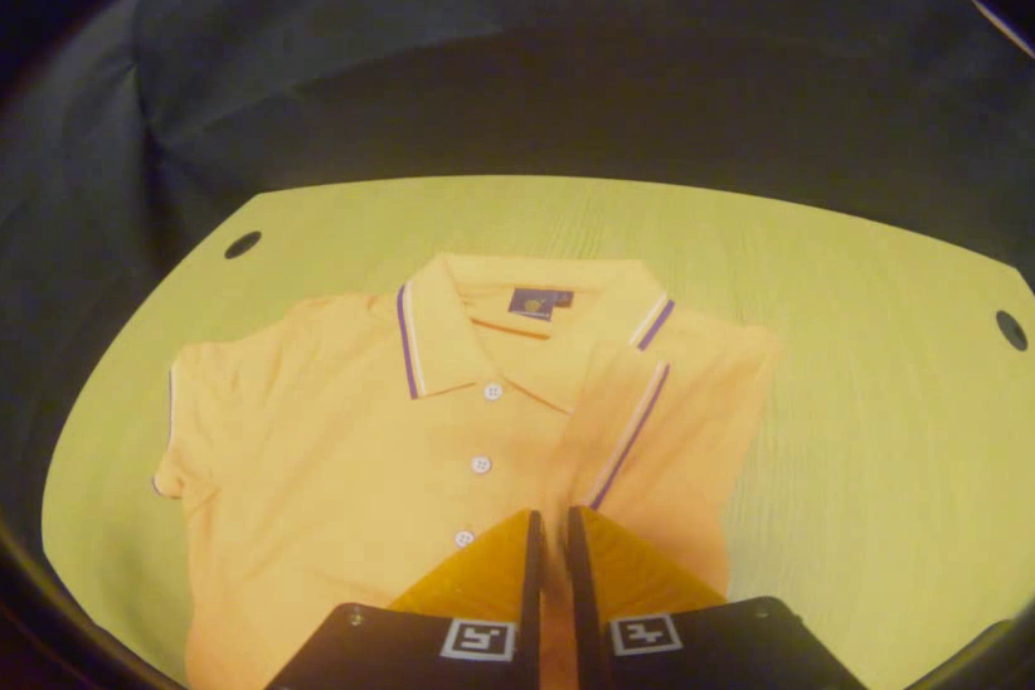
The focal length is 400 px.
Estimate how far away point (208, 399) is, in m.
0.212
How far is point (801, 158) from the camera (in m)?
0.299
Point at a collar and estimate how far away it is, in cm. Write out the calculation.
Position in the image: (447, 359)
Edge pixels: (399, 329), (652, 337)
Span in the image = sqrt((652 - 399)**2 + (337 - 329)**2) = 253 px
Actual span ~ 15.6 cm
Depth = focal length * actual span / span in the image = 400 * 15.6 / 253 = 24.7 cm
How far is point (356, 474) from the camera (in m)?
0.178
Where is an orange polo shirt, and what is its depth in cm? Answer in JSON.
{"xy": [497, 390], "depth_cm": 21.1}
